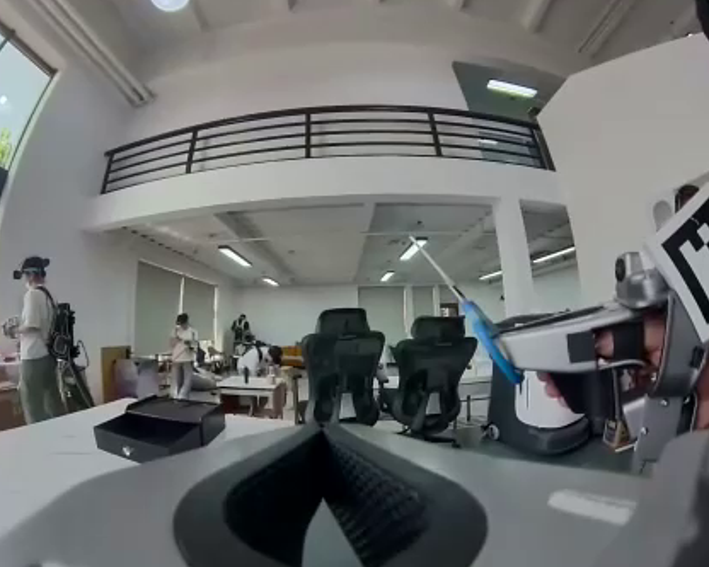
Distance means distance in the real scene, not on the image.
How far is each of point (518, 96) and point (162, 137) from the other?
6114mm

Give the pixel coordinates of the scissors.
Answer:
[483,339]

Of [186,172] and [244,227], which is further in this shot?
[244,227]

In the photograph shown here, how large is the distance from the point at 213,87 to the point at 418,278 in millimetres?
5626

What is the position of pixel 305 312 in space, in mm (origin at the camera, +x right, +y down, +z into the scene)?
(-1268, 757, 6611)

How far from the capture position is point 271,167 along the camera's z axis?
102.49 inches

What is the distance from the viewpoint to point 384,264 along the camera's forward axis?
236.32 inches

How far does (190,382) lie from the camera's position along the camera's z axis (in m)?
3.529

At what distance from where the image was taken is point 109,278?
9.640 feet

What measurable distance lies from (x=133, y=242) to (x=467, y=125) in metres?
5.422

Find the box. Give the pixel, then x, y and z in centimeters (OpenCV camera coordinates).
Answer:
[159, 426], at (-50.2, 37.2, 49.8)

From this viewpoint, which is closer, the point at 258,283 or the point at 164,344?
the point at 164,344

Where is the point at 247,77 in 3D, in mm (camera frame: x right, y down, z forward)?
(-1455, -3056, 3031)

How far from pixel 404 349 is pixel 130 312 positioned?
4.431 m

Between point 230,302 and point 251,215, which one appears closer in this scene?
point 251,215

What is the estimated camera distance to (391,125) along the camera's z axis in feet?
9.740

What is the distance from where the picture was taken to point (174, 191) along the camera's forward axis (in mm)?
2533

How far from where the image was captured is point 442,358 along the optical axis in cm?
153.9

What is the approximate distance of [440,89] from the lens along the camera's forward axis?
3.183m
